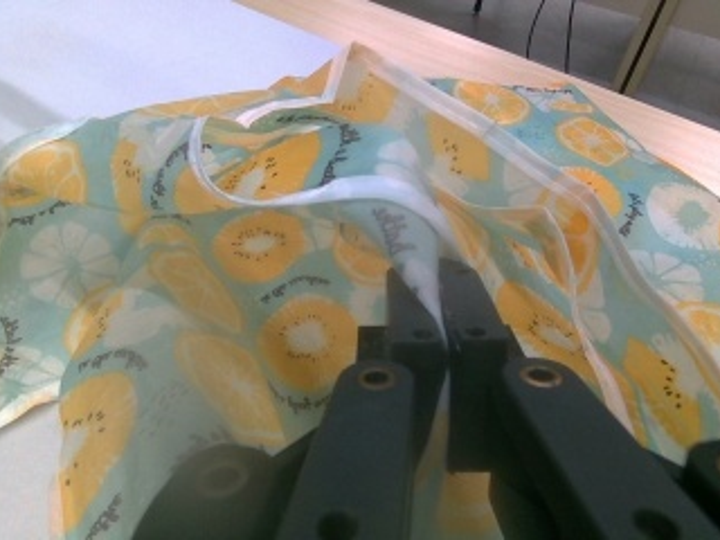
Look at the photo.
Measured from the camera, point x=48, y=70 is 35.3cm away.
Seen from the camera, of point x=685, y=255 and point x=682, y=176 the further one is point x=682, y=176.
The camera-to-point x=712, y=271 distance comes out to 22.6cm.
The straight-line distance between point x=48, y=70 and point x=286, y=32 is 17.1cm.
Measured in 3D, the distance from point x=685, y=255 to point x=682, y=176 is 6.5cm.
